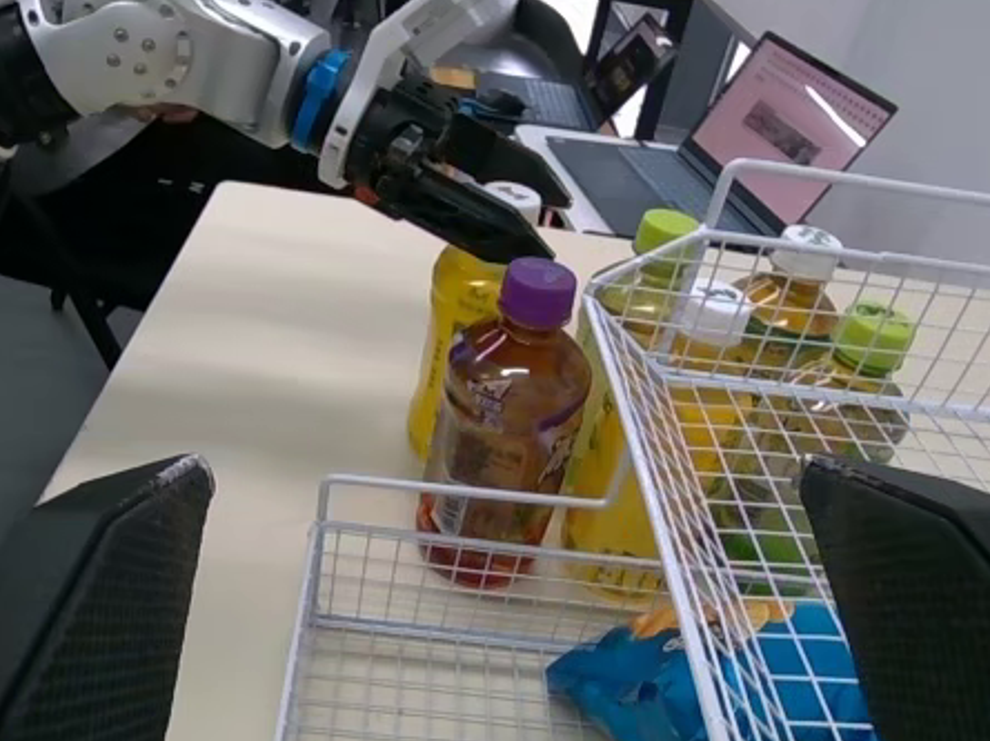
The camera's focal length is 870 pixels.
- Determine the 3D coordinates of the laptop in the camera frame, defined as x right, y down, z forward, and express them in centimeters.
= (46.1, -39.1, 116.1)
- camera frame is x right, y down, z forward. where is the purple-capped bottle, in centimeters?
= (2.8, -0.8, 34.5)
